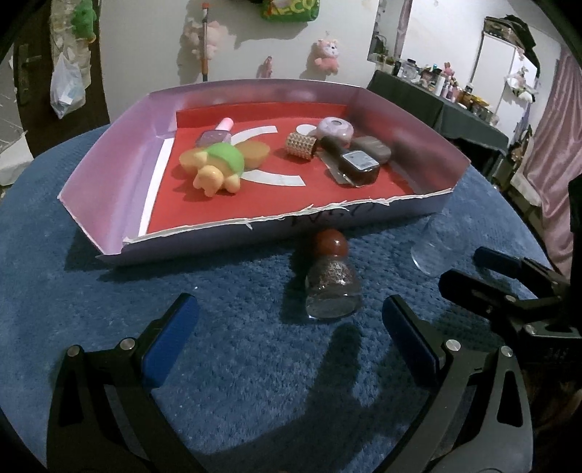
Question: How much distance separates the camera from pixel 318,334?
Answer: 11.7 centimeters

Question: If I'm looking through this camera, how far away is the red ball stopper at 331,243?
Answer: 13.3 centimeters

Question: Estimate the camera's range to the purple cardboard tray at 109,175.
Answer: 13.3 centimeters

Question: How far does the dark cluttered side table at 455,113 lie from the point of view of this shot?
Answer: 86.7 centimeters

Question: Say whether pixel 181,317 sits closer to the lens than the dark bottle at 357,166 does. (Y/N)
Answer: Y

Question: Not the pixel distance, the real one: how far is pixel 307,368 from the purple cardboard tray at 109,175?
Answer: 19.6 centimeters

